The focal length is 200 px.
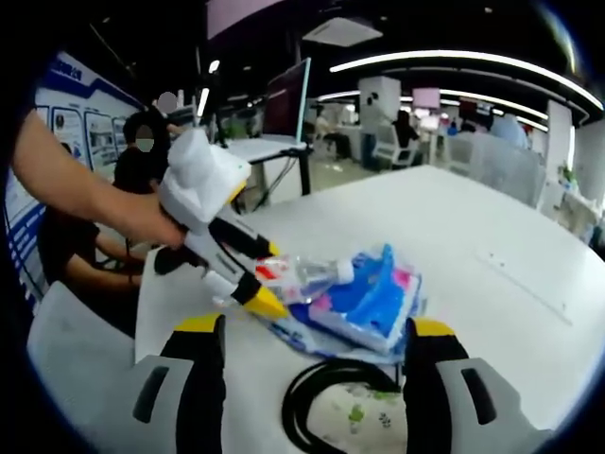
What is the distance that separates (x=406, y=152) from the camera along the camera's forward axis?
8.151ft

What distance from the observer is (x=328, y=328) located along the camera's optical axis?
0.684ft

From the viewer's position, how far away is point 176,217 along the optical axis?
0.478 ft

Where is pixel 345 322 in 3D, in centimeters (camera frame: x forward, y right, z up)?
(17.7, 3.3, -8.9)

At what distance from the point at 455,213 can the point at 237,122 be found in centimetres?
510.7

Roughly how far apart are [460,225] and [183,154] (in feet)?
1.694

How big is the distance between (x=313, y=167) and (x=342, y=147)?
2.834ft

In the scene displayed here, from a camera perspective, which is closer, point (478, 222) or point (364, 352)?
point (364, 352)

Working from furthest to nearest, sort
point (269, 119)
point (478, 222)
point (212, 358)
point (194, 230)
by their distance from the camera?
point (269, 119)
point (478, 222)
point (194, 230)
point (212, 358)

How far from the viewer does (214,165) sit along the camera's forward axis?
0.141m

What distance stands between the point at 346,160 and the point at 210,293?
4.302 m

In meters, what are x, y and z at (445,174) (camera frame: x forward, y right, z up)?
(0.729, 0.602, 0.248)

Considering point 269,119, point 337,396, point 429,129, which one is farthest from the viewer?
point 429,129

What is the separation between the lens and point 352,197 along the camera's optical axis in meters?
0.541

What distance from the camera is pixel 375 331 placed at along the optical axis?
16.7 centimetres

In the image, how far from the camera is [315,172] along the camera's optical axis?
360.0 centimetres

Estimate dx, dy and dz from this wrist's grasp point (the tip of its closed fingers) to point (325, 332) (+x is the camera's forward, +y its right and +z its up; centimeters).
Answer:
(7.7, 0.5, -6.1)

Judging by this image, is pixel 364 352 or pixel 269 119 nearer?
pixel 364 352

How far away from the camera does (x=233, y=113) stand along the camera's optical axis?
4.156m

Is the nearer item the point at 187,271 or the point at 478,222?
the point at 187,271

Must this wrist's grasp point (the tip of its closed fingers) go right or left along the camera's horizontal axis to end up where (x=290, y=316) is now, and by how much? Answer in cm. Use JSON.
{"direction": "left", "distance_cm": 3.7}

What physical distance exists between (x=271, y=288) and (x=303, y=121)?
1.347ft

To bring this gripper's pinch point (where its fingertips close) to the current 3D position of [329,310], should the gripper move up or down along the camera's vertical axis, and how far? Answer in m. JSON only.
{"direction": "down", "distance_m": 0.028}

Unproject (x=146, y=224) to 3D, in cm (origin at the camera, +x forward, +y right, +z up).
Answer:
(13.7, -15.0, 0.5)

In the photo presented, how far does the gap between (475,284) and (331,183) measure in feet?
9.391

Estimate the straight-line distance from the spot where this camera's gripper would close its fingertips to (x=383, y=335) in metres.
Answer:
0.084

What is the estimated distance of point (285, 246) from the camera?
0.365 m
